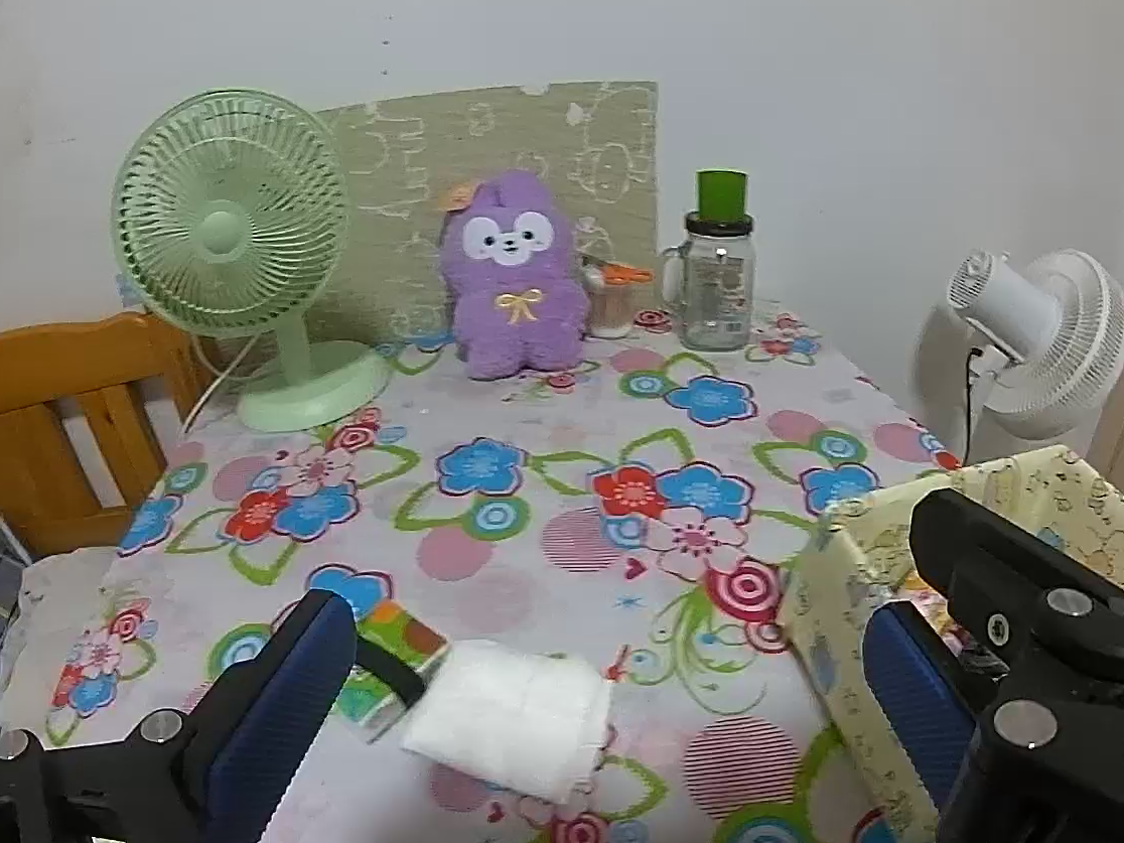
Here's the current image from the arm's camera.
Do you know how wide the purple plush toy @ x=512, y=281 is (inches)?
~5 in
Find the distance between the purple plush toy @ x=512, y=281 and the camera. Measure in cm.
~59 cm
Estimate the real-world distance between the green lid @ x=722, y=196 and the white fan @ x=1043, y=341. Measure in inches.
~20 in
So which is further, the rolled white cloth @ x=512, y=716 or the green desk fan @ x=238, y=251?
The green desk fan
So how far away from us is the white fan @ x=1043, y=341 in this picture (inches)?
~27 in
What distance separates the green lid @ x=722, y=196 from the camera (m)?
~0.58 m
